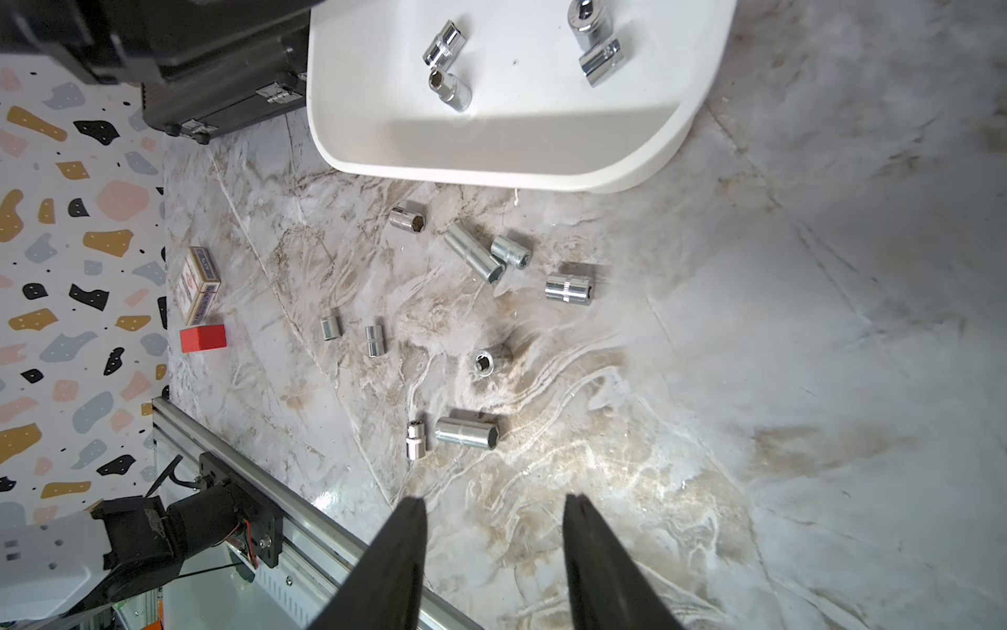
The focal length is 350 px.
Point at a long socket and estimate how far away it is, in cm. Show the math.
Position in the image: (459, 239)
Endpoints: (448, 229), (499, 277)
Apparent span = sqrt((499 - 448)**2 + (277 - 229)**2) = 70 px
True span ~ 5.0 cm
Depth = focal length * true span / apparent span = 350 * 5.0 / 70 = 25.0 cm
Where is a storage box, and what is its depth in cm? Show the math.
Position in the image: (197, 287)
Endpoints: (186, 325), (208, 252)
Apparent span = sqrt((208 - 186)**2 + (325 - 252)**2) = 76 px
True span ~ 10.2 cm
Depth = focal length * true span / apparent span = 350 * 10.2 / 76 = 47.0 cm
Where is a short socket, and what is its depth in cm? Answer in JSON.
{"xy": [375, 337], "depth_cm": 30.3}
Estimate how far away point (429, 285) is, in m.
0.281
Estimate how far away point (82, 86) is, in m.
0.507
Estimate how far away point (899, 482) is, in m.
0.152
